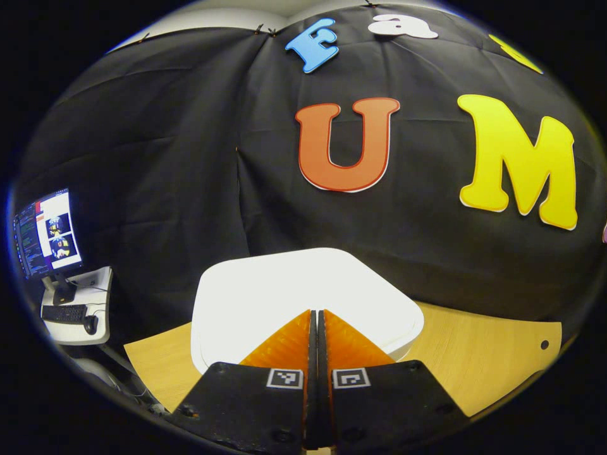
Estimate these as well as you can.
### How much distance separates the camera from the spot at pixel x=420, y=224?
39.2 cm

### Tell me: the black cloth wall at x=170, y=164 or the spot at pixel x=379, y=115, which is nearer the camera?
the spot at pixel x=379, y=115

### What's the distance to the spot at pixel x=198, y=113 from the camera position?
57.1 cm

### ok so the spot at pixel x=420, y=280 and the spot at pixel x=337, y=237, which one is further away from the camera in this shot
the spot at pixel x=337, y=237

